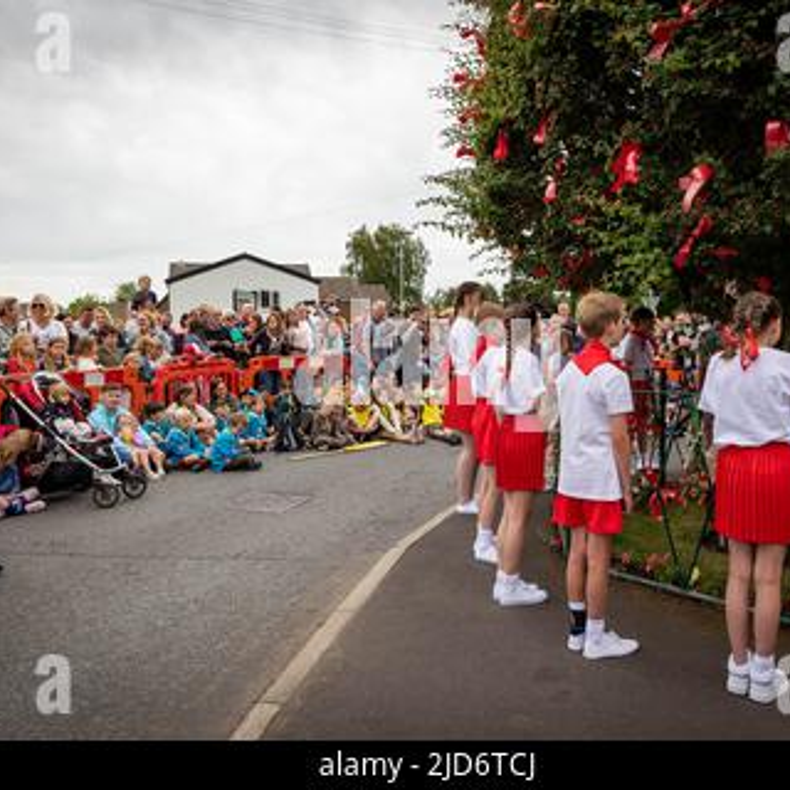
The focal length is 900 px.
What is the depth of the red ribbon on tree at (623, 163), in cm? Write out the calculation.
Edges: (625, 140), (619, 193)
True size ≈ 36.2 cm
Apparent size = √((625 - 619)² + (193 - 140)²) = 53 px
Distance from the camera = focal length · true size / apparent size = 900 · 36.2 / 53 = 614.7 cm
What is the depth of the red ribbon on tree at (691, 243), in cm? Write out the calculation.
Edges: (709, 216), (674, 267)
True size ≈ 40.0 cm
Apparent size = √((709 - 674)² + (267 - 216)²) = 62 px
Distance from the camera = focal length · true size / apparent size = 900 · 40.0 / 62 = 580.6 cm
